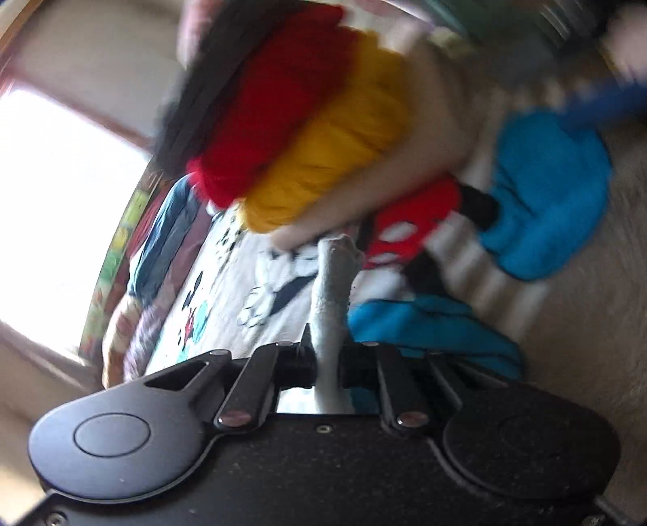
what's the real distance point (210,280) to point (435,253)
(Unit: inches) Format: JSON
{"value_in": 21.6}

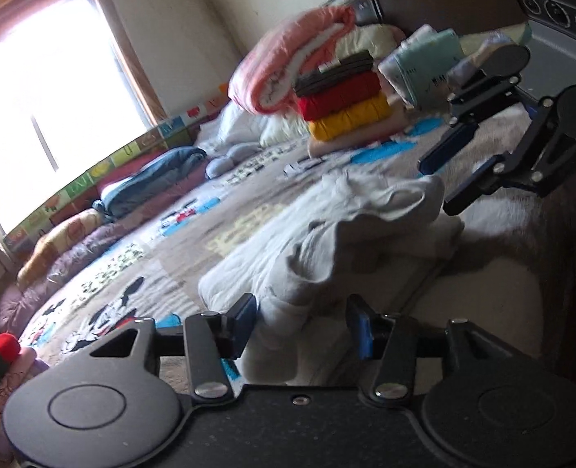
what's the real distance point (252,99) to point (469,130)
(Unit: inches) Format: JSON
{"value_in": 38.6}

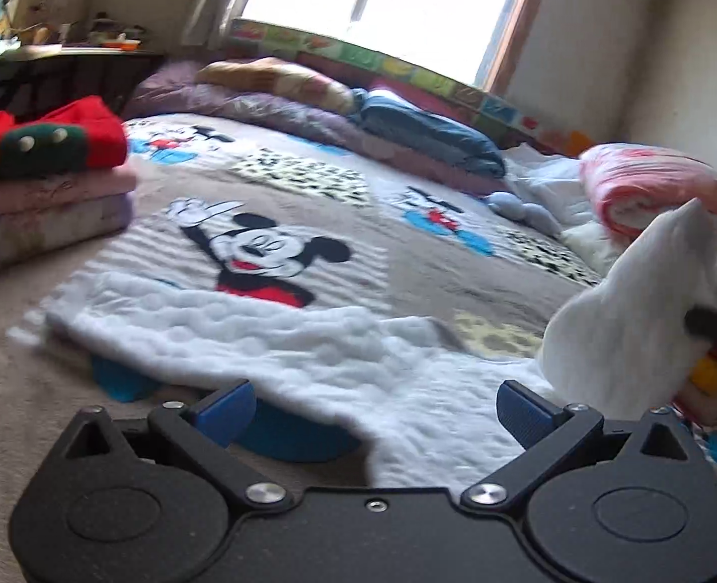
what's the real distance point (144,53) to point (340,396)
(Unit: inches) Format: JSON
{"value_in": 67.6}

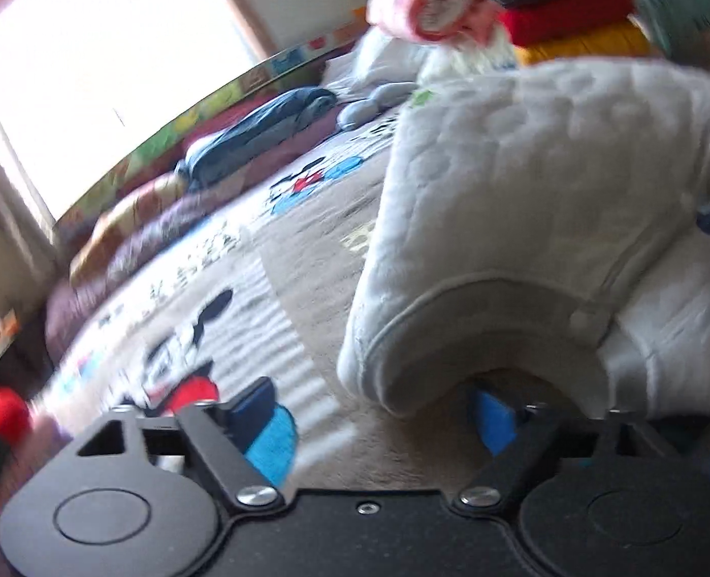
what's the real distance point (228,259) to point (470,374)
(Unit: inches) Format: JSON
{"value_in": 18.1}

